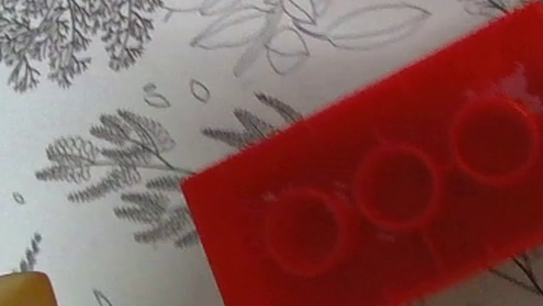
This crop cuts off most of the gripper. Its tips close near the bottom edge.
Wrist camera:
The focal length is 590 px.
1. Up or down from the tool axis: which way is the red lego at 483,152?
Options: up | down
up
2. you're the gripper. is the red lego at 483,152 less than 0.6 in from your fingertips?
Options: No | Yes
No
